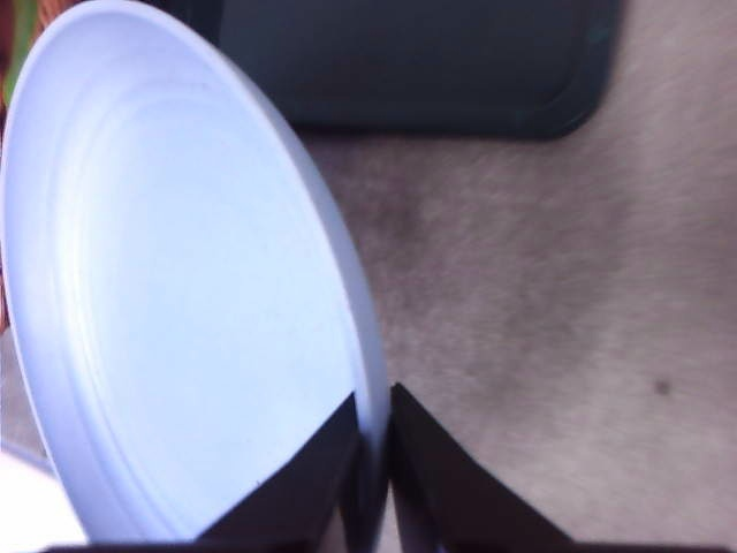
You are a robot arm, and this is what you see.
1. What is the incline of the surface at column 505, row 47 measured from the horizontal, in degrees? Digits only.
1
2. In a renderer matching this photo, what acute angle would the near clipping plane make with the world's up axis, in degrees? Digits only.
63
